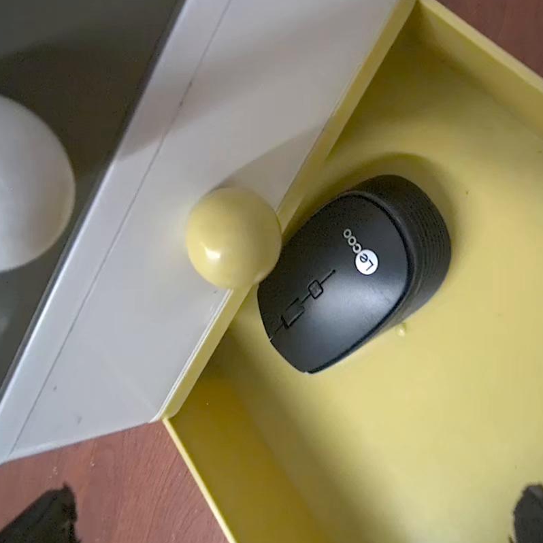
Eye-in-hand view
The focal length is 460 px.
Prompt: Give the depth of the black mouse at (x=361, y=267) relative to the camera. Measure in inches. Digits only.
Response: 7.4

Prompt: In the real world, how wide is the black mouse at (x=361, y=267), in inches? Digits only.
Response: 2.2

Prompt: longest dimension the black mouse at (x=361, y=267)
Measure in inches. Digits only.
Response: 3.7

